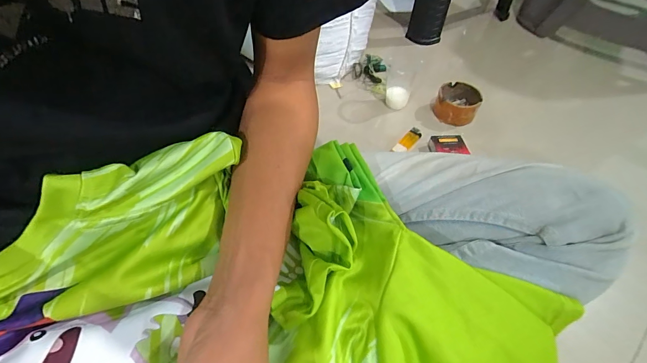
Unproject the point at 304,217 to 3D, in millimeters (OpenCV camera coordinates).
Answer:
(-17, 32, 302)

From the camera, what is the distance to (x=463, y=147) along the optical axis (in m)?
0.586

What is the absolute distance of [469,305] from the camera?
0.882ft

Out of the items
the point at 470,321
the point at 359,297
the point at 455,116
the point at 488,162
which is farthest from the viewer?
the point at 455,116

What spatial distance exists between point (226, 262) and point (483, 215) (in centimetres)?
22.0

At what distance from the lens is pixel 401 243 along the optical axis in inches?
11.31

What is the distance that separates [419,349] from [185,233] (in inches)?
8.35

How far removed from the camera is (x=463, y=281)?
27.9cm

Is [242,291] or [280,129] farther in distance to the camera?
[280,129]

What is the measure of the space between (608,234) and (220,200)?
0.344 m

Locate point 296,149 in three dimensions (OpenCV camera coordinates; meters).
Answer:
(-0.025, -0.030, 0.317)

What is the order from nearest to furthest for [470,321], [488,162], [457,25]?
[470,321], [488,162], [457,25]

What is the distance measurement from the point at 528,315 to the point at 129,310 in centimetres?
31.9

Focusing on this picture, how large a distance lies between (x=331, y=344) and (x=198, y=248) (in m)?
0.138

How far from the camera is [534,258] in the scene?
297 millimetres

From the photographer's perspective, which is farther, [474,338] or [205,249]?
[205,249]

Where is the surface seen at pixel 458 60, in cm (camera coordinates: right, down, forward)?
(44.0, -39.5, 113.3)

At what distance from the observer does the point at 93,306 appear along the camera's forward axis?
0.841ft

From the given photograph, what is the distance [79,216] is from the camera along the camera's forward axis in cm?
24.7

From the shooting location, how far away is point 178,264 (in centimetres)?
29.3

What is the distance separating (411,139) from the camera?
627 millimetres

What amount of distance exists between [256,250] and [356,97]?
529 mm

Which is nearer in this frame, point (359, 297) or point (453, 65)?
point (359, 297)
